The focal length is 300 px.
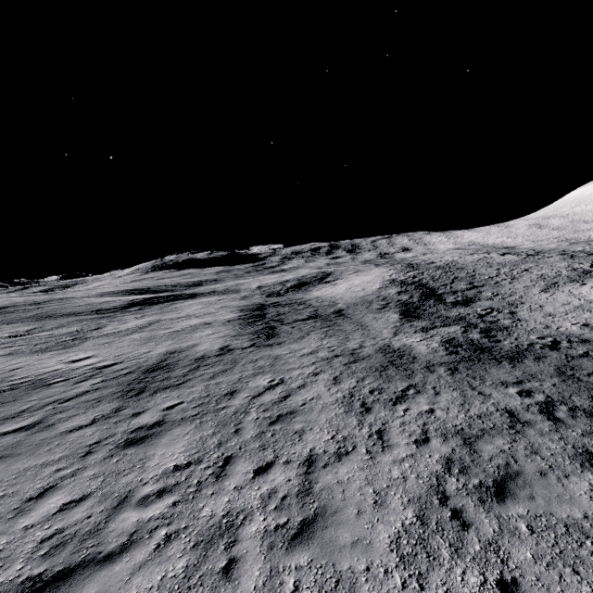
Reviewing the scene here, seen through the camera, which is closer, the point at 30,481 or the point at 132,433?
the point at 30,481

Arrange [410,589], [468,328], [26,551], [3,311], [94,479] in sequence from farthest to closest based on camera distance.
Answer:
[3,311], [468,328], [94,479], [26,551], [410,589]

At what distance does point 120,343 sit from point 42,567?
1757 centimetres

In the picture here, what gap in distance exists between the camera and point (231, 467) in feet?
23.9

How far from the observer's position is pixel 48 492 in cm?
686

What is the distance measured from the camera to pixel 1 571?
197 inches

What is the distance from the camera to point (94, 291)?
71.5m

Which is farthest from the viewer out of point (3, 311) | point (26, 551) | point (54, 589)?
point (3, 311)

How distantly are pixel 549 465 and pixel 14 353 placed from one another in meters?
28.6

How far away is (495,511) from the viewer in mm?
5527

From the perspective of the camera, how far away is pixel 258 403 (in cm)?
1053

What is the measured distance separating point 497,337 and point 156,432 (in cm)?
1790

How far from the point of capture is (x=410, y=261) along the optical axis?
6119cm

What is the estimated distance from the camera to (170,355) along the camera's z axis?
17.1 meters

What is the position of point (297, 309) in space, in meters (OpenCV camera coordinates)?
(0.13, 1.28, 28.31)

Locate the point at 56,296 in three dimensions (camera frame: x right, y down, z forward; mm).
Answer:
(-50709, -98, 62531)

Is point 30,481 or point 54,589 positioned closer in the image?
point 54,589

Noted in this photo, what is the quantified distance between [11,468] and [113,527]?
459cm

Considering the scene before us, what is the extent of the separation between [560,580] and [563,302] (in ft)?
87.5

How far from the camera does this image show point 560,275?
107 feet

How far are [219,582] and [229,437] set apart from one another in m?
4.04

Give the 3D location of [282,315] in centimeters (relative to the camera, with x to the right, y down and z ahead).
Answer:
(-127, 168, 2620)

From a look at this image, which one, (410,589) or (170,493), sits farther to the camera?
(170,493)
